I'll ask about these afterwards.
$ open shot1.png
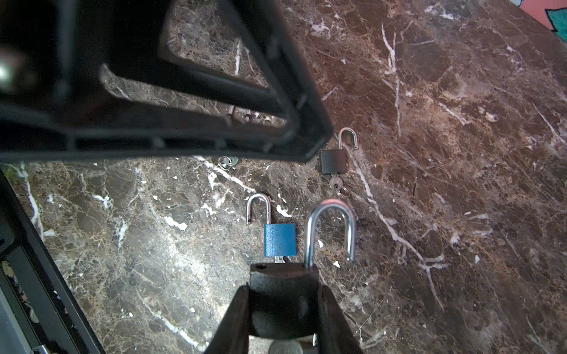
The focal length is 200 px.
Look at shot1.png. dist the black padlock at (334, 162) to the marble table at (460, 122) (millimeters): 184
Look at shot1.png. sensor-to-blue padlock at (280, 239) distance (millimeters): 228
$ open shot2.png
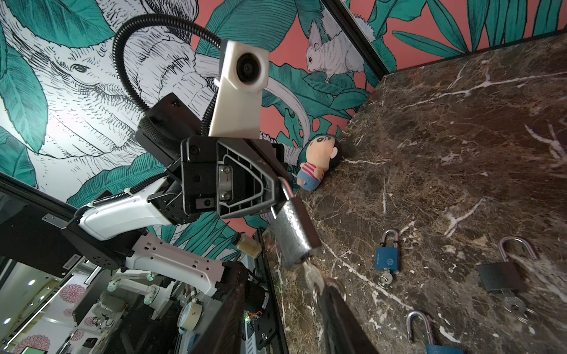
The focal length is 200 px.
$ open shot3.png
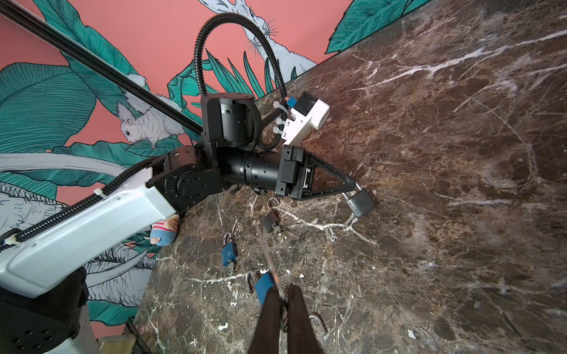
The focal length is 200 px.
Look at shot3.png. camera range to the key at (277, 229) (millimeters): 376
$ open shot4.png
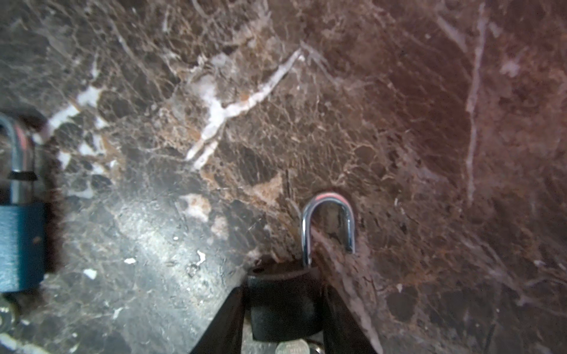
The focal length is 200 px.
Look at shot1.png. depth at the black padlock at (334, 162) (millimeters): 246
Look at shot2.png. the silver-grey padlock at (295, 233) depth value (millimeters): 107
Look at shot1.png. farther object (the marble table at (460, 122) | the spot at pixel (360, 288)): marble table at (460, 122)
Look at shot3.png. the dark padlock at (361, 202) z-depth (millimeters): 276
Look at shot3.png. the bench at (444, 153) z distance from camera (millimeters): 247
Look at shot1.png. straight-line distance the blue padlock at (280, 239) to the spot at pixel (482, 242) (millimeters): 241
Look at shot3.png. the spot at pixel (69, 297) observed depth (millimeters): 269
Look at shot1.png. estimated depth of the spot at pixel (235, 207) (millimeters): 251
